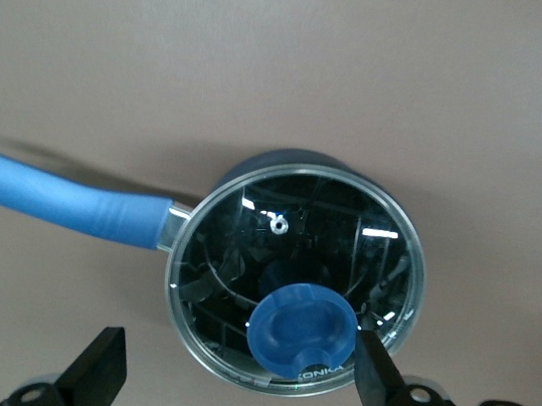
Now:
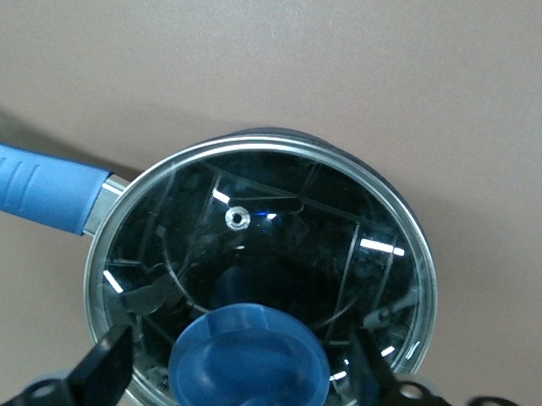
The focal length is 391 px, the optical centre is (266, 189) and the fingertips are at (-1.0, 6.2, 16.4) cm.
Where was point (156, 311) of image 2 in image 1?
[205, 299]
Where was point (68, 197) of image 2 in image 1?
[148, 223]
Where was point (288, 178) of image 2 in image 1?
[305, 189]
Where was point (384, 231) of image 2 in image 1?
[381, 221]
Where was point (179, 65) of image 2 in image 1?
[206, 107]
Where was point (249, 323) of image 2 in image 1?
[300, 296]
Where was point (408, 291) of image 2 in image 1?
[398, 262]
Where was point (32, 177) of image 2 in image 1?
[122, 211]
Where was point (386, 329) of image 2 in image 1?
[386, 297]
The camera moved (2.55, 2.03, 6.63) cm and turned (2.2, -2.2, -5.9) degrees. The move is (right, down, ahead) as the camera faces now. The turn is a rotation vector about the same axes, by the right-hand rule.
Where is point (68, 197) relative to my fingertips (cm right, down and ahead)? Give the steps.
In image 1: (148, 223)
Lens distortion: small
With the camera's turn undone = (148, 223) rotated by (-2.2, 2.2, 5.9) degrees = (160, 226)
Disparity in x = 160 - 68 = 92 px
Pixels from centre = 160 - 266 = -106 px
Depth = (focal length · move right - pixels from centre · move ahead) / disparity = (391 · 2.55 - (-106) · 6.63) / 92 = (997.05 - (-702.78)) / 92 = 1699.83 / 92 = 18.5 cm
Right of the camera = (x - centre x) · depth / focal length = (68 - 266) · 18.5 / 391 = -9.4 cm
Down from the camera = (y - centre y) · depth / focal length = (197 - 189) · 18.5 / 391 = 0.4 cm
From the fingertips = (right, down, depth) - fingertips = (-9.4, 0.4, 18.5) - (-1.0, 6.2, 16.4) = (-8.4, -5.8, 2.1) cm
If I closed now, would that point be between the fingertips? no
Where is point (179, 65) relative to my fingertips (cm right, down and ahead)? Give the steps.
In image 1: (206, 107)
Lens distortion: small
With the camera's turn undone = (206, 107) rotated by (-2.2, 2.2, 5.9) degrees = (230, 118)
Disparity in y = 118 - 65 = 53 px
Pixels from centre = 118 - 189 = -71 px
Depth = (focal length · move down - pixels from centre · move ahead) / disparity = (391 · 2.03 - (-71) · 6.63) / 53 = (793.73 - (-470.73)) / 53 = 1264.46 / 53 = 23.9 cm
Right of the camera = (x - centre x) · depth / focal length = (179 - 266) · 23.9 / 391 = -5.3 cm
Down from the camera = (y - centre y) · depth / focal length = (65 - 189) · 23.9 / 391 = -7.6 cm
From the fingertips = (right, down, depth) - fingertips = (-5.3, -7.6, 23.9) - (-1.0, 6.2, 16.4) = (-4.3, -13.8, 7.5) cm
If I closed now, would that point be between the fingertips? no
